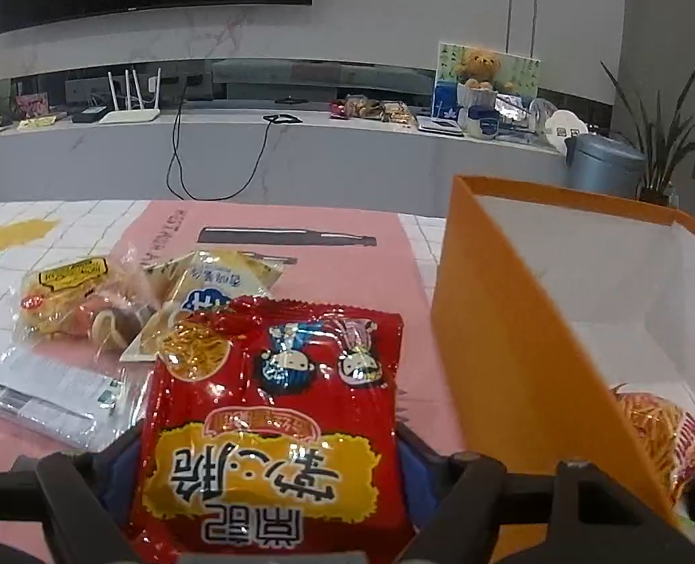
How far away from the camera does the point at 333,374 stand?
0.448 feet

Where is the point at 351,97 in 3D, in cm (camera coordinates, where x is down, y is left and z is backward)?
(-64.8, -2.9, -168.6)

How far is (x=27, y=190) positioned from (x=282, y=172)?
0.915 metres

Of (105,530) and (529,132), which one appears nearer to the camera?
(105,530)

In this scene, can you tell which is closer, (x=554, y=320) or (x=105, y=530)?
(x=105, y=530)

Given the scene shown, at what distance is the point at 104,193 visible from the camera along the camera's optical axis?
59.76 inches

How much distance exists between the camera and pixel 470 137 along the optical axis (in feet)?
4.963

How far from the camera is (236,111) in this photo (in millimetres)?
1591

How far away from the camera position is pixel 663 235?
1.168 feet

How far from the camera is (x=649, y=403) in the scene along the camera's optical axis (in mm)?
249

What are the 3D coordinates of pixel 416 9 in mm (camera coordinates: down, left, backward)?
(-925, -262, -1521)

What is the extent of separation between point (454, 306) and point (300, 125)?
4.127ft

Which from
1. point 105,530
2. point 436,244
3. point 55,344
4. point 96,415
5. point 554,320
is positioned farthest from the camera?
point 436,244

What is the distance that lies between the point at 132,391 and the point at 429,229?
1.201 feet

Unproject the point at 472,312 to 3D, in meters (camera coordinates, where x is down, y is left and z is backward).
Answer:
(0.017, -0.073, -0.285)

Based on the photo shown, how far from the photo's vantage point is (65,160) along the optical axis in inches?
57.19

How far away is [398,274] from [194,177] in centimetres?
124.0

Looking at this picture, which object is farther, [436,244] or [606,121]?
[606,121]

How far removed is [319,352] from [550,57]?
184.9 cm

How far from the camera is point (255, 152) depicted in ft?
4.895

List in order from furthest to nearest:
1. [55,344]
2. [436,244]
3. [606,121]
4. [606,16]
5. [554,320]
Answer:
[606,121]
[606,16]
[436,244]
[55,344]
[554,320]

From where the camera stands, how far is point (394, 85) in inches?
66.11

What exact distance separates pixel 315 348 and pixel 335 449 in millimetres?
36
